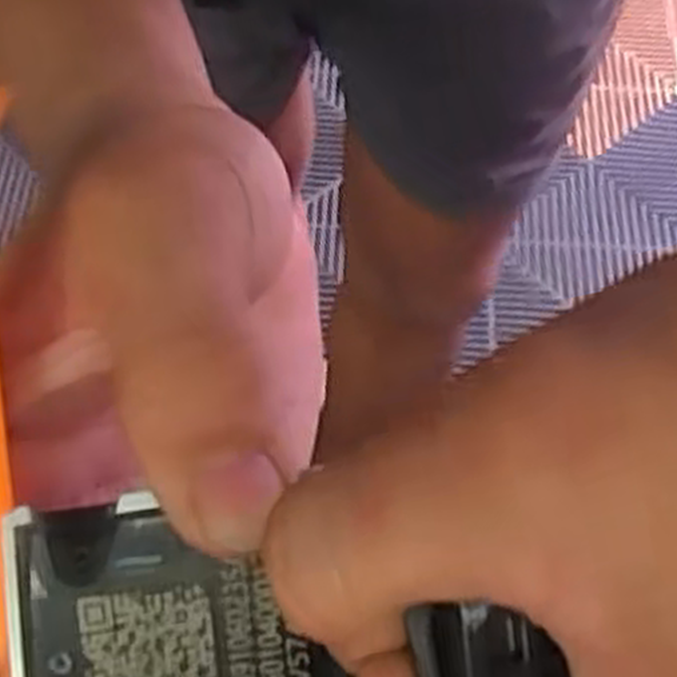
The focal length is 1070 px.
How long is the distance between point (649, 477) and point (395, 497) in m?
0.027

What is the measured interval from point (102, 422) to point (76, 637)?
4.8 cm

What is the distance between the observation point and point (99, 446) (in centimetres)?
19.7

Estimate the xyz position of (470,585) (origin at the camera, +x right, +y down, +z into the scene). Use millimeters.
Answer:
(15, 28, 120)

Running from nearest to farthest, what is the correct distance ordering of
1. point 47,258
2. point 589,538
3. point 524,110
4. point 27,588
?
point 589,538, point 27,588, point 47,258, point 524,110

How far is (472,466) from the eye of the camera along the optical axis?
0.380ft

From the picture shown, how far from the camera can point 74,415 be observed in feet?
0.627

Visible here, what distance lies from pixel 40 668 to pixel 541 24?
1.642 feet

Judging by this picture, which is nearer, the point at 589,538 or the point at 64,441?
the point at 589,538

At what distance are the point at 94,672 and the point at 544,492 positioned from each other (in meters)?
0.084

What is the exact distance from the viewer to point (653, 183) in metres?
1.508

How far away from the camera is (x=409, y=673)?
13.3 centimetres

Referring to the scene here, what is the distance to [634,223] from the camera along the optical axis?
150.7 cm

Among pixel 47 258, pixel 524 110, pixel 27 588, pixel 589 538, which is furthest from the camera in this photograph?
pixel 524 110

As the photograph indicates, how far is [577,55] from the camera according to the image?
0.625 meters

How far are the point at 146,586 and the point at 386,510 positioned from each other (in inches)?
2.23

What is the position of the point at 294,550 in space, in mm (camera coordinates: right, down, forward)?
(-5, 26, 129)

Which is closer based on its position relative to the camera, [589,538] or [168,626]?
[589,538]

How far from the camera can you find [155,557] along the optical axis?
162mm

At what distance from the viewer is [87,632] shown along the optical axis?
0.159 meters

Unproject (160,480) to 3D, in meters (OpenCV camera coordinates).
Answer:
(-0.026, 0.021, 0.156)

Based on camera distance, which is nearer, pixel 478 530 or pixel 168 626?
pixel 478 530
